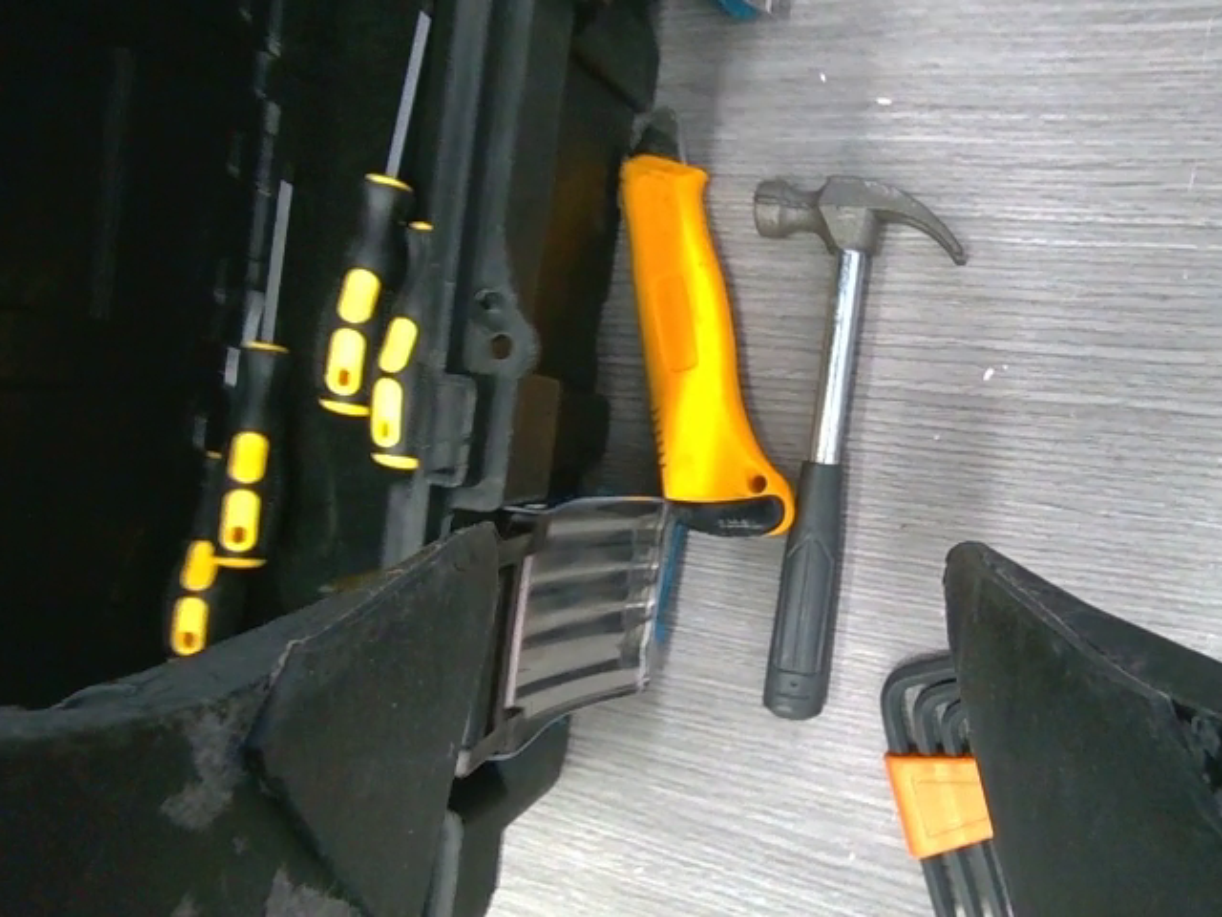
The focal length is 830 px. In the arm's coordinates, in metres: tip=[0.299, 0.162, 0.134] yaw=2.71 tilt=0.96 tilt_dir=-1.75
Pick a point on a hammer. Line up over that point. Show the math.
Hammer: pixel (837, 383)
Spot straight below the gripper: (852, 528)
Error right in the image ≈ -0.003 m
Error up in the image ≈ 0.044 m
Image right, in the arm's axes = (cos(yaw), sin(yaw)) = (cos(2.71), sin(2.71)) = (-0.908, 0.418)
Image up, in the arm's axes = (-sin(yaw), cos(yaw)) = (-0.418, -0.908)
Move = error right × image right + error up × image up = -0.003 × (-0.908, 0.418) + 0.044 × (-0.418, -0.908) = (-0.016, -0.041) m
Target = tip + move = (0.299, 0.162) + (-0.016, -0.041) = (0.283, 0.121) m
Length of the move = √((-0.016)² + (-0.041)²) = 0.044 m
Lined up already (within 0.02 m)? 0.044 ≥ 0.02, so no
